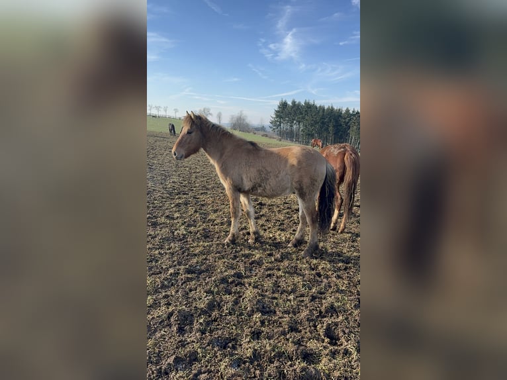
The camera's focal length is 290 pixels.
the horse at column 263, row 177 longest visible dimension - 2.2m
